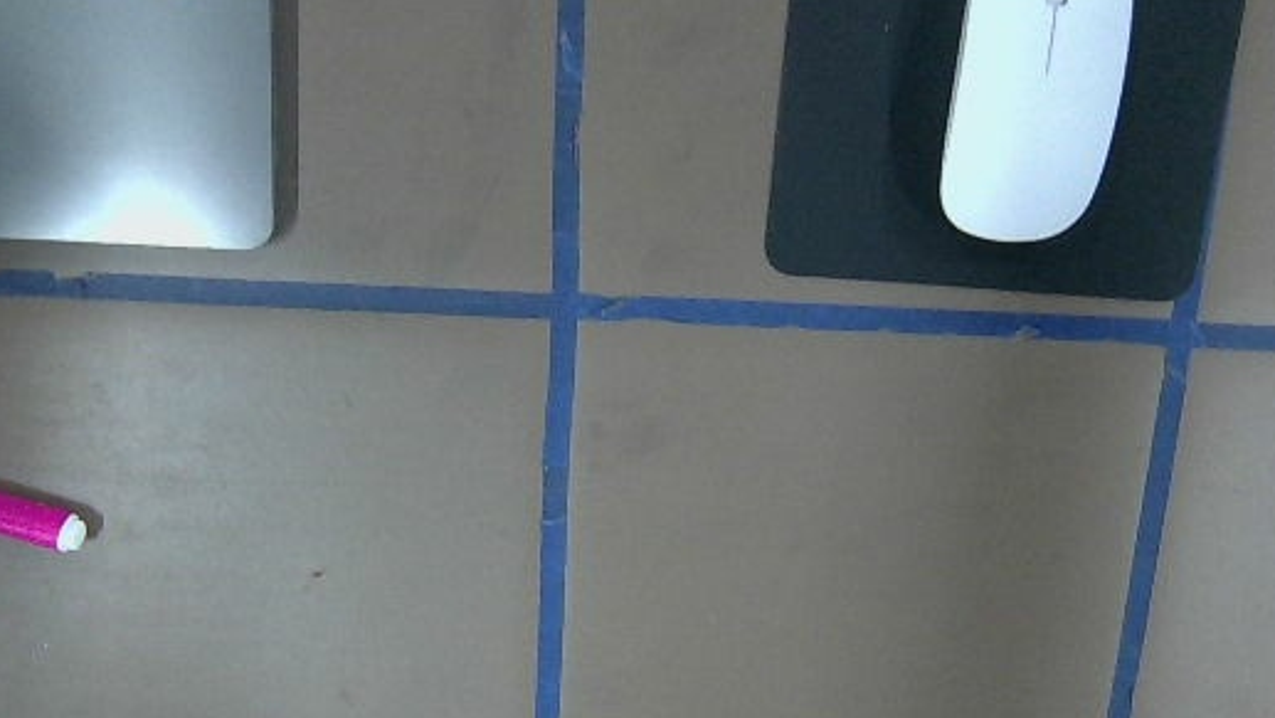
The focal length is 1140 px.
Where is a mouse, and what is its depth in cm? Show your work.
Pixel: (1049, 8)
Endpoints: (958, 62), (1119, 87)
Size in pixels = √((1119 − 958)² + (87 − 62)²) = 163 px
Actual size ≈ 5.8 cm
Depth = focal length × actual size / size in pixels = 1140 × 5.8 / 163 = 40.6 cm
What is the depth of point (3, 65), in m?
0.406
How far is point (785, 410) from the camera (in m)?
0.448
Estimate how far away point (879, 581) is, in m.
0.465
